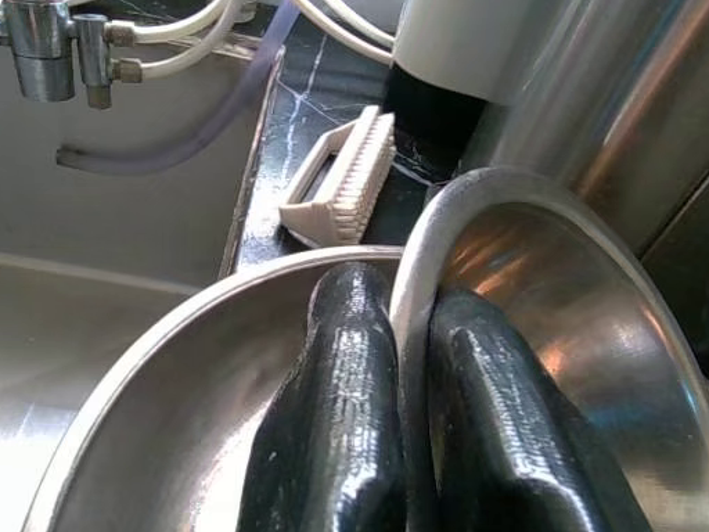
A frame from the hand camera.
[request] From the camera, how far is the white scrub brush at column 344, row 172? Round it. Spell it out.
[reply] twenty-two centimetres
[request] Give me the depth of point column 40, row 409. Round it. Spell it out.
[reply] thirty-nine centimetres
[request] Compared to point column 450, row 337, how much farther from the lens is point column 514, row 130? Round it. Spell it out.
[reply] fifteen centimetres
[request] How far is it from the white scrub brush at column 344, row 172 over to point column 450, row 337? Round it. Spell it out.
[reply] fifteen centimetres
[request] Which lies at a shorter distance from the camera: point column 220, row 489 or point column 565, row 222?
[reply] point column 220, row 489
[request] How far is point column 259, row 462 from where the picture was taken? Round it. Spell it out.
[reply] six centimetres
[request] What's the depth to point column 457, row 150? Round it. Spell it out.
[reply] twenty-nine centimetres
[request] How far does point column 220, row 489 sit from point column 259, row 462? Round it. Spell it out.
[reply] eight centimetres
